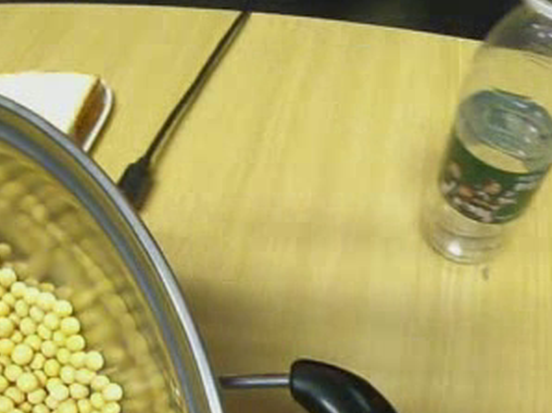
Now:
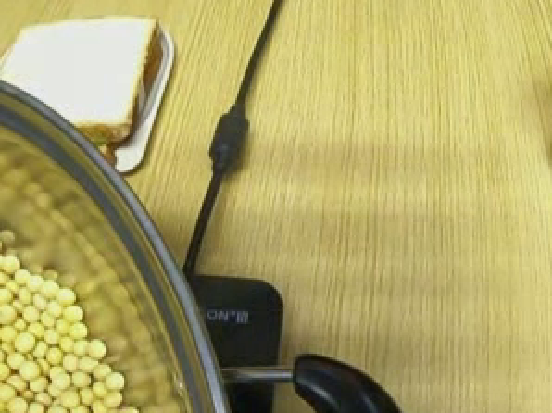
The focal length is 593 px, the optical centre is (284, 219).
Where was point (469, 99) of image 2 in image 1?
[358, 163]
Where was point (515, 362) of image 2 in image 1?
hidden
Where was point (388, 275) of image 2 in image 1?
[239, 315]
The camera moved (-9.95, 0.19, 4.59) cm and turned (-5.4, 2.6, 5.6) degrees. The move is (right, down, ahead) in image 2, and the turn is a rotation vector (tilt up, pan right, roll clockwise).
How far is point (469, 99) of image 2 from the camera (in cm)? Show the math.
Same point in image 1: (358, 163)
Lens distortion: too large to triangulate
Estimated depth ≈ 39.0 cm
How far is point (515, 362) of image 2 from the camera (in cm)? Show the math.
Same point in image 1: hidden, so can't triangulate
Estimated depth ≈ 29.9 cm
